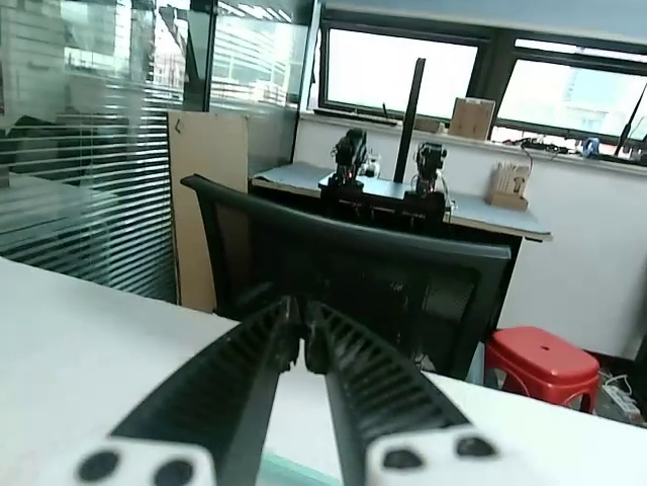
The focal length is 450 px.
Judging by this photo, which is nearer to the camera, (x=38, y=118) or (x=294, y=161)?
(x=38, y=118)

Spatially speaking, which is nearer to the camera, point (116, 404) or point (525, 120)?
point (116, 404)

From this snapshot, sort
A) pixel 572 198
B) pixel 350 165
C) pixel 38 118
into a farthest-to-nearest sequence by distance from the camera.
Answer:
1. pixel 572 198
2. pixel 350 165
3. pixel 38 118

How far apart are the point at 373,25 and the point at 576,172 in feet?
4.336

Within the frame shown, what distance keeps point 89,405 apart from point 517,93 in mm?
2496

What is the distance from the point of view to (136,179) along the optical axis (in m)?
1.420

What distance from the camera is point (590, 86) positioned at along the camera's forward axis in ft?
7.700

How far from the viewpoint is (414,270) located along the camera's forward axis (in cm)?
69.8

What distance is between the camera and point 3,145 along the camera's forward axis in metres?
1.022

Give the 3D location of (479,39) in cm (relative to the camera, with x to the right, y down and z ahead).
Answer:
(76.8, -107.0, 241.1)

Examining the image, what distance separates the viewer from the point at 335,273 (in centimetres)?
73.6

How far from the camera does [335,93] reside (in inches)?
104.50

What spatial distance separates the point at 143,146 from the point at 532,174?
1.872 m

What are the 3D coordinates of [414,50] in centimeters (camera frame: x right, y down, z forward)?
(44.4, -105.5, 250.1)

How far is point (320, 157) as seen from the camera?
8.524 ft

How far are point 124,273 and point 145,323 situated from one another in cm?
85.4

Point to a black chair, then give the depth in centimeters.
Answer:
(354, 263), 72.1 centimeters

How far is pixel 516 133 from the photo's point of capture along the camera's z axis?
2.471m
